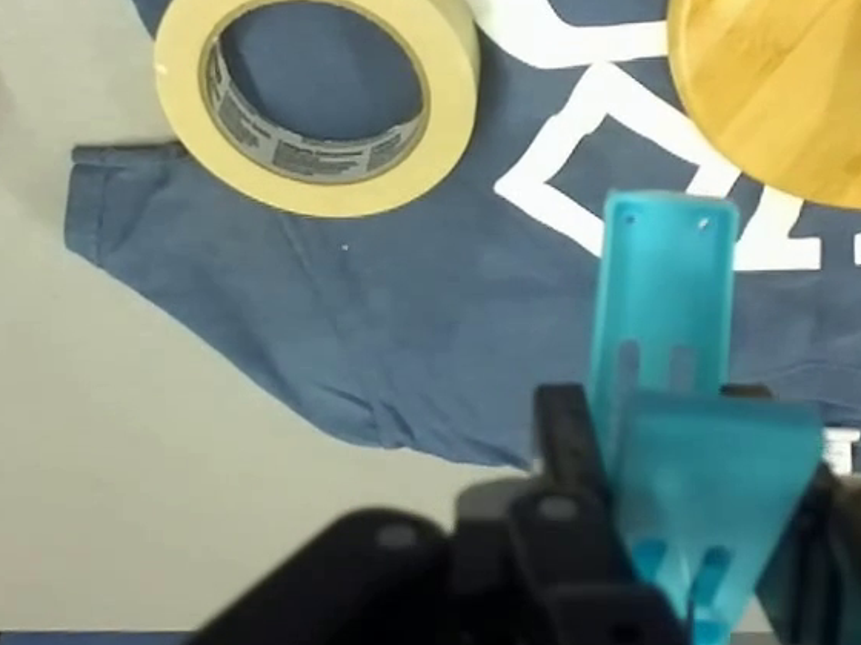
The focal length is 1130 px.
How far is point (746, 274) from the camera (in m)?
0.465
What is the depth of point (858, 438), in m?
0.522
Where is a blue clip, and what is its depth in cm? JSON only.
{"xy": [712, 455], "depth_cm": 13.9}
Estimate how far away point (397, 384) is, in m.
0.547
